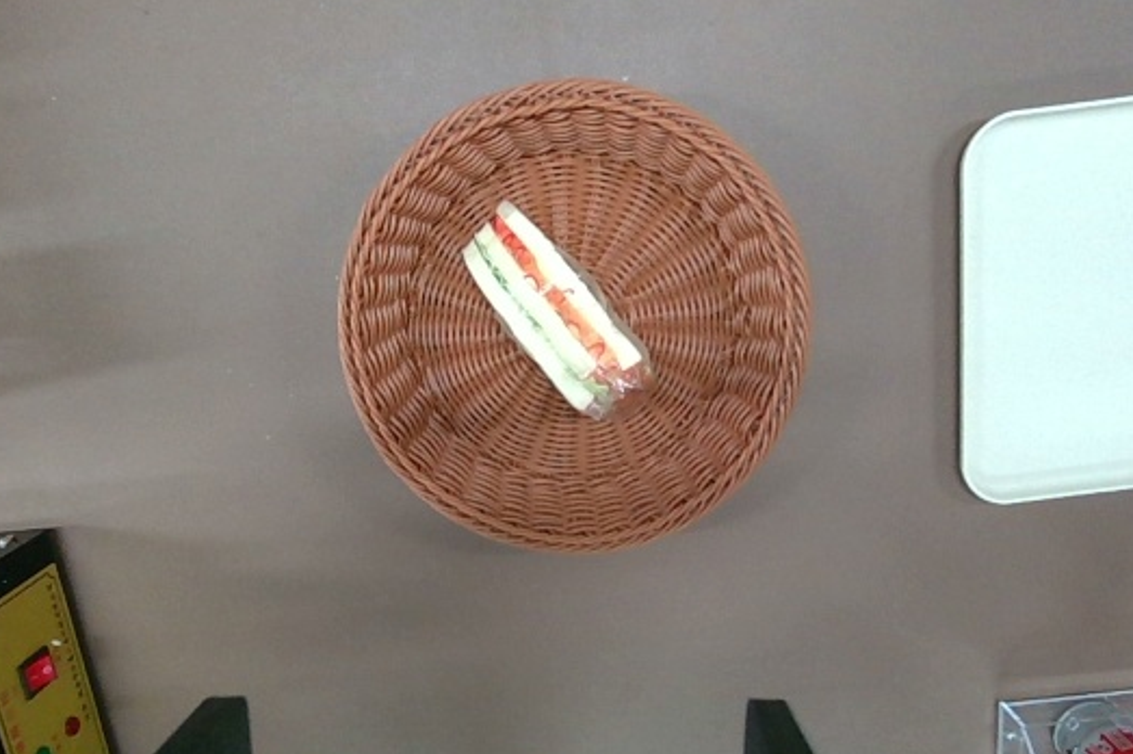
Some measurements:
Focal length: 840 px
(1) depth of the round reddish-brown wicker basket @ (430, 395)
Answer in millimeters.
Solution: The round reddish-brown wicker basket @ (430, 395) sits about 574 mm away.
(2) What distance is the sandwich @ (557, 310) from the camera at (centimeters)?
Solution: Roughly 47.4 cm from the viewpoint.
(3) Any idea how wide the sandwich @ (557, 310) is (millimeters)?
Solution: 54 mm or so.
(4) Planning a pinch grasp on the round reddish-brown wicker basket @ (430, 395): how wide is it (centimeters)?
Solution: Around 29.1 cm, I'd say.
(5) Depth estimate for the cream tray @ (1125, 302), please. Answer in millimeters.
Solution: I'd estimate 569 mm.
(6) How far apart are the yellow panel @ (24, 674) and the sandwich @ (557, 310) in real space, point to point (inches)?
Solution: Just about 17.3 in.
